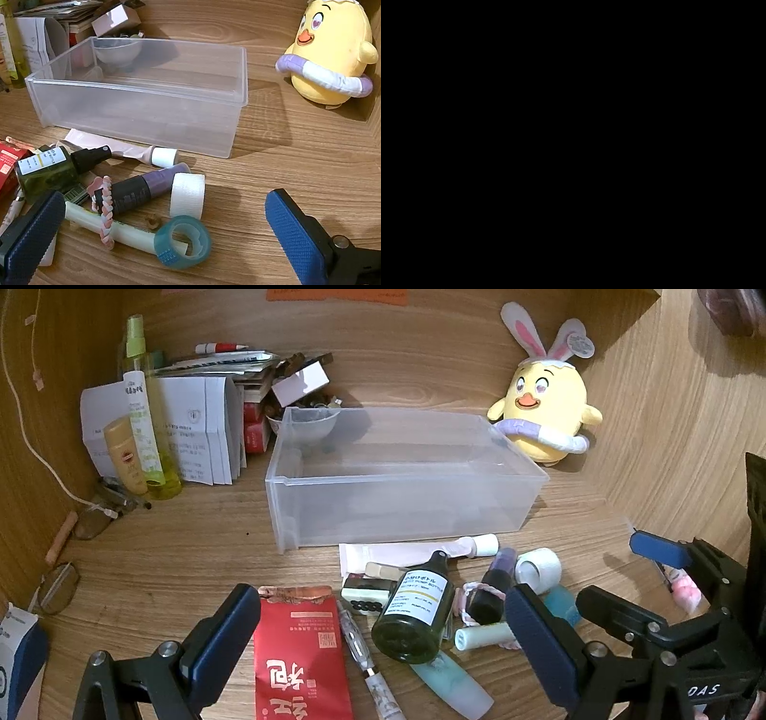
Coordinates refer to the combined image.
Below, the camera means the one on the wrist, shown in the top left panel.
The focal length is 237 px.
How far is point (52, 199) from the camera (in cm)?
9.3
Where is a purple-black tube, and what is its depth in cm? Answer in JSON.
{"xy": [142, 189], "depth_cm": 19.4}
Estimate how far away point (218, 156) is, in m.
0.249
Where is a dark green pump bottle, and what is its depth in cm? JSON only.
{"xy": [54, 170], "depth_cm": 18.1}
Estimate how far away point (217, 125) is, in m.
0.224
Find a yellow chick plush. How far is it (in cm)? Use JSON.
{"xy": [330, 54], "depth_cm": 25.1}
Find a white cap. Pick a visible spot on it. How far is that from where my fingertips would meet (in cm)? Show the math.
Where the fingertips would meet: at (166, 189), depth ≈ 12.9 cm
White cap: at (188, 194), depth ≈ 17.4 cm
Ahead = object depth − fingertip depth = 17.4 − 12.9 = 4.5 cm
Right of the fingertips ≈ 1.7 cm
Down from the fingertips ≈ 1.7 cm
Straight-line distance = √(ahead² + right² + down²) = √(4.5² + 1.7² + 1.7²) = 5.1 cm
